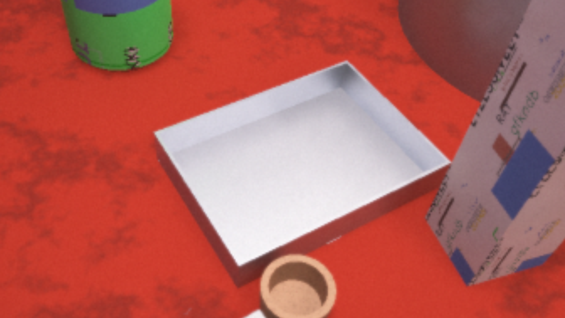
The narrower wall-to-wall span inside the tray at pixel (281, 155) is 8.7 cm.
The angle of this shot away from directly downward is 41 deg.
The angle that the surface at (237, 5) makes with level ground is 0 deg.
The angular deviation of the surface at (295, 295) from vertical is 90 deg.
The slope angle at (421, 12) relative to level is 88 deg.
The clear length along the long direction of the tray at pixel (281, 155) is 12.3 cm.
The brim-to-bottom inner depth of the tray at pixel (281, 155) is 1.9 cm.
